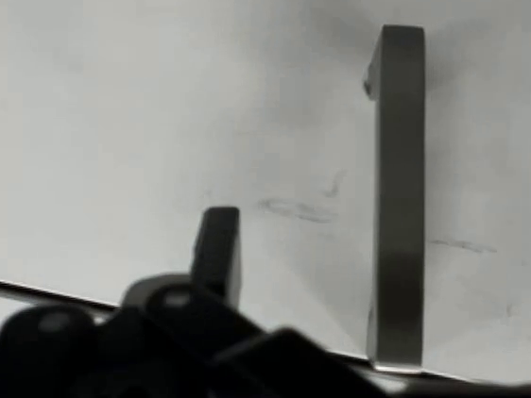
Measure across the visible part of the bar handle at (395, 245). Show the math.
Physical span ~ 8.9 cm
Endpoints: (395, 25), (395, 368)
Span in the image = 368 - 25 = 343 px
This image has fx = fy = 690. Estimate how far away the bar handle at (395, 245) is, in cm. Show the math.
Distance = focal length * physical span / span in the image = 690 * 8.9 / 343 = 17.9 cm
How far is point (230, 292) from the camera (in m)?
0.130
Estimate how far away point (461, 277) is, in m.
0.202
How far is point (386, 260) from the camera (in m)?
0.177
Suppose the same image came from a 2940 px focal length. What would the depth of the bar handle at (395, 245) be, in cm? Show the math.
Distance = focal length * physical span / span in the image = 2940 * 8.9 / 343 = 76.3 cm
